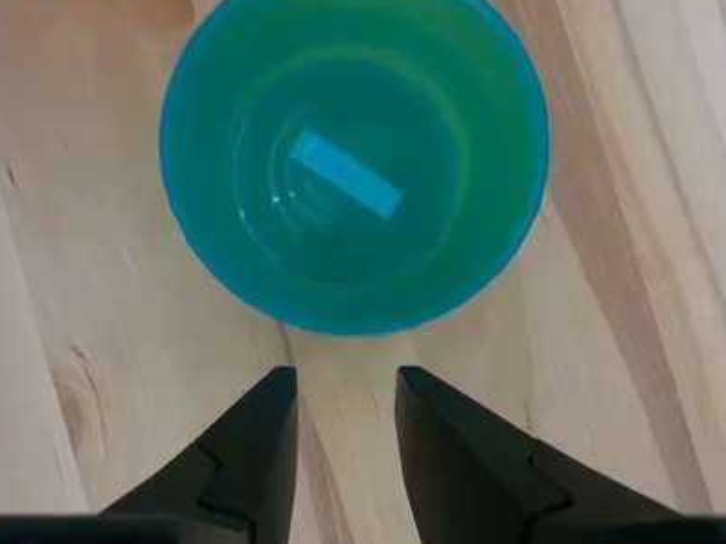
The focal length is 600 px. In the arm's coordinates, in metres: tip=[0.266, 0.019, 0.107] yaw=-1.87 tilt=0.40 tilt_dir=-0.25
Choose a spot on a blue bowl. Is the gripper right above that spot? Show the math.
Blue bowl: pixel (353, 151)
Where the gripper would land: (335, 346)
Error right in the image ≈ 0.007 m
Error up in the image ≈ 0.073 m
Image right, in the arm's axes = (cos(yaw), sin(yaw)) = (cos(-1.87), sin(-1.87)) = (-0.295, -0.956)
Image up, in the arm's axes = (-sin(yaw), cos(yaw)) = (0.956, -0.295)
Move = error right × image right + error up × image up = 0.007 × (-0.295, -0.956) + 0.073 × (0.956, -0.295) = (0.068, -0.028) m
Goal = tip + move = (0.266, 0.019) + (0.068, -0.028) = (0.334, -0.009) m
Distance to move = √(0.068² + (-0.028)²) = 0.074 m
Lined up (within 0.02 m)? 0.074 ≥ 0.02, so no
